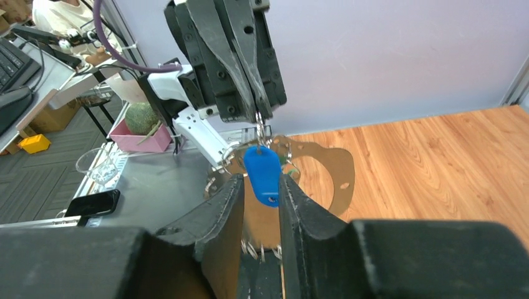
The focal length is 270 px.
For this image, determine the depth of the blue-capped key located at column 261, row 159. (Unit: meters) No need to be exact. Leave out the unit.
0.15
